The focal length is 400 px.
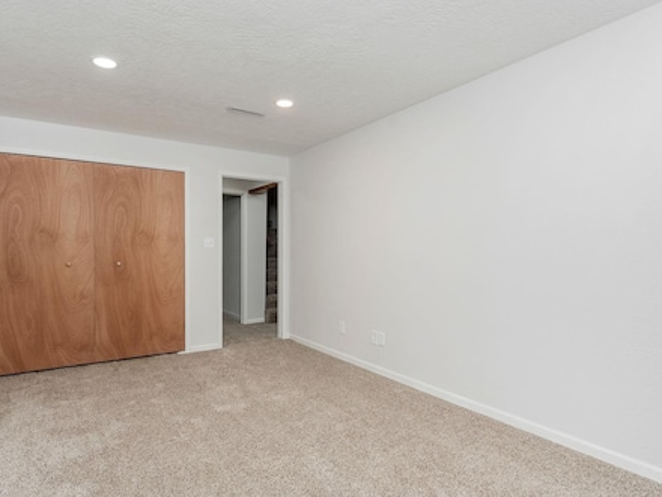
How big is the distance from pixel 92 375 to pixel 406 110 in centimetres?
363

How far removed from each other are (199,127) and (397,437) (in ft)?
10.3

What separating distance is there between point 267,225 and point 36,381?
156 inches

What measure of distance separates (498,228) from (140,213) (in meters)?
3.35

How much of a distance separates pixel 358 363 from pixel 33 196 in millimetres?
3441

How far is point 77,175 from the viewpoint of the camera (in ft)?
12.0

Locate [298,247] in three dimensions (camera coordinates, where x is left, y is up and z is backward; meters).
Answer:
(0.41, 0.01, -4.81)

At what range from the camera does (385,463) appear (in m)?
2.12

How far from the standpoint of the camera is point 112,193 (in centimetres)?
384

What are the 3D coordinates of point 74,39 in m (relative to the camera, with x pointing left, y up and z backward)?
(1.45, 1.18, -2.15)

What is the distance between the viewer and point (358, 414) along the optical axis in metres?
2.74

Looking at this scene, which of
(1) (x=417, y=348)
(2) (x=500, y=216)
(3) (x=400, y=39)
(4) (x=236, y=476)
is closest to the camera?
(4) (x=236, y=476)

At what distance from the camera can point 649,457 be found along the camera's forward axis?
208 cm

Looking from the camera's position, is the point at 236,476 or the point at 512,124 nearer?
the point at 236,476

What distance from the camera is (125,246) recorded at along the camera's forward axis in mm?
3914

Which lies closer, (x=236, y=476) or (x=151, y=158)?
(x=236, y=476)

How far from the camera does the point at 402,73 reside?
107 inches

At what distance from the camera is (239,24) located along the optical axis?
2.08 m

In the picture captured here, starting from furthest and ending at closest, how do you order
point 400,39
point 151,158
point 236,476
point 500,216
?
point 151,158 → point 500,216 → point 400,39 → point 236,476

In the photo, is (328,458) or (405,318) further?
(405,318)

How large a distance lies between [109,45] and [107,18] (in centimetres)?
29

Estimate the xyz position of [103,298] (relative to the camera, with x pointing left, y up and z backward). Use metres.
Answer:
(2.30, -0.51, -3.80)

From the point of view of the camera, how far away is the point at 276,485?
187 cm
